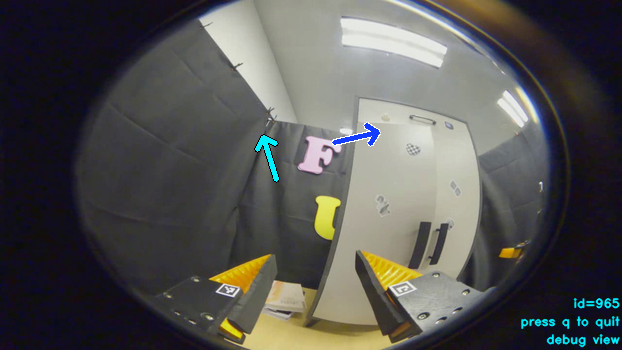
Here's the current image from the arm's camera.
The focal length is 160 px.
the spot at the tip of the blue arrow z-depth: 45.8cm.
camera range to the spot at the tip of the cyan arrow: 119.4cm.
